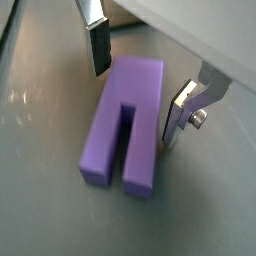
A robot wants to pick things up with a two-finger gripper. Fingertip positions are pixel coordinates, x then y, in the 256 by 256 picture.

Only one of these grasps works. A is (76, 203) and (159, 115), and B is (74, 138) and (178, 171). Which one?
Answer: B

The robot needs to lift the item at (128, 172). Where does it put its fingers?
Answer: [[91, 112], [170, 128]]

